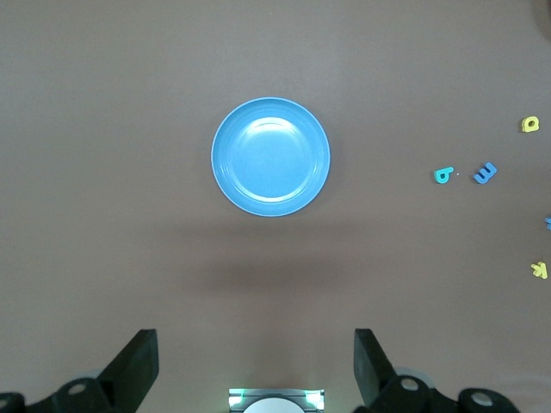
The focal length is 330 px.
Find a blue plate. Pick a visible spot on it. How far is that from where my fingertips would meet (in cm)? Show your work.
Where the fingertips would meet: at (257, 336), depth ≈ 16.4 cm
Blue plate: at (270, 158), depth ≈ 57.3 cm
Forward = object depth − fingertip depth = 57.3 − 16.4 = 40.9 cm
Right of the fingertips ≈ -0.2 cm
Down from the fingertips ≈ -15.0 cm
Straight-line distance = √(forward² + right² + down²) = √(40.9² + (-0.2)² + (-15.0)²) = 43.6 cm
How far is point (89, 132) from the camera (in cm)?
56.6
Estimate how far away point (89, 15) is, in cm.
53.0
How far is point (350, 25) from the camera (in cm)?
53.9
